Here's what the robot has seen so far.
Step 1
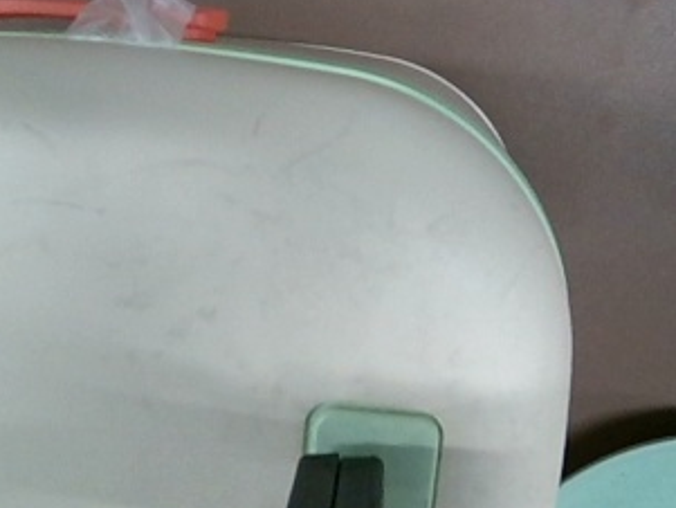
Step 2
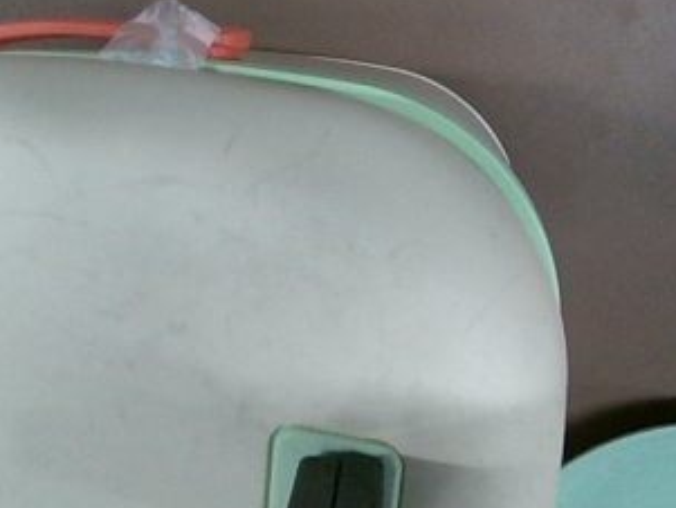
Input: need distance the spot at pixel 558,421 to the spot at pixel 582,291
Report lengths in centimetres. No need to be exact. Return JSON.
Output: {"estimate_cm": 18}
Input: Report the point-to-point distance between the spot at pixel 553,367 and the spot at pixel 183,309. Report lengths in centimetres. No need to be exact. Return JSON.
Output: {"estimate_cm": 8}
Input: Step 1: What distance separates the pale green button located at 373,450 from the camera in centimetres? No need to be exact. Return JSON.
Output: {"estimate_cm": 17}
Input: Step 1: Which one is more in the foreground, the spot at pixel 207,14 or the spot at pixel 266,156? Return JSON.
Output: {"estimate": "spot at pixel 266,156"}
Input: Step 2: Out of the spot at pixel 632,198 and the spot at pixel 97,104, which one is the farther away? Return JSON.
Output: {"estimate": "spot at pixel 632,198"}
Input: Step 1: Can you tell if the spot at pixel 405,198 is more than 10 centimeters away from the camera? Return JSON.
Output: {"estimate": true}
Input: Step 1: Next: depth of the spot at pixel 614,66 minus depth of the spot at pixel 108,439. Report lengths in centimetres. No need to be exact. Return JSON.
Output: {"estimate_cm": 14}
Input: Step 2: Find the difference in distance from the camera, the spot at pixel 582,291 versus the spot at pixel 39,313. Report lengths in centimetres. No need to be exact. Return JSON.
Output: {"estimate_cm": 17}
